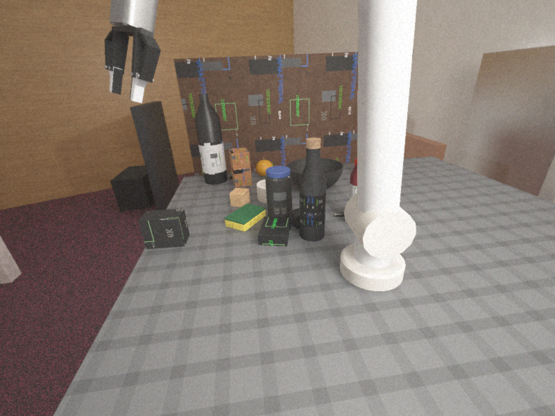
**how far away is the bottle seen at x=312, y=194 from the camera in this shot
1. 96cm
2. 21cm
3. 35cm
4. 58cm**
4.

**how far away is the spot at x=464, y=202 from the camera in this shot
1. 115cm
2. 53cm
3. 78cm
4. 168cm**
3.

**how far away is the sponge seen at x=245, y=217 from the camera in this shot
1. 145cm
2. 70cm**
2.

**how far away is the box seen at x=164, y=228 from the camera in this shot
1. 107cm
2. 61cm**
2.

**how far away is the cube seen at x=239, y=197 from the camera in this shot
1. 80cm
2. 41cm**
1.

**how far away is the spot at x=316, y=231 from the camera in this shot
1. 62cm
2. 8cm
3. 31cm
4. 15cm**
1.

